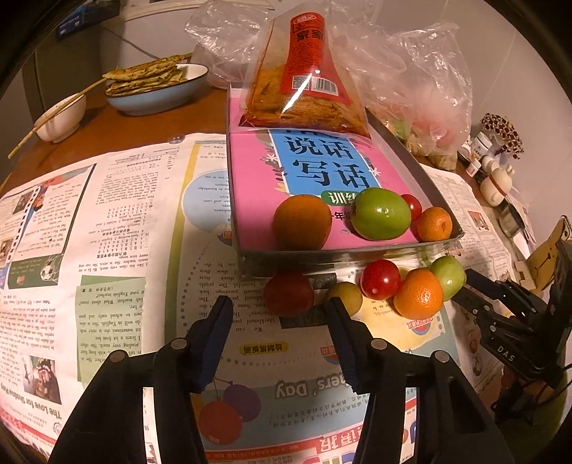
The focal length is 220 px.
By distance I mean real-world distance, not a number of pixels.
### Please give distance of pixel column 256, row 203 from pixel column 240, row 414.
0.15 m

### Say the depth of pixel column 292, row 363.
0.13 m

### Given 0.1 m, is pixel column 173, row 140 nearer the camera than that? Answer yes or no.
no

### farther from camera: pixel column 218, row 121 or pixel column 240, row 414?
pixel column 218, row 121

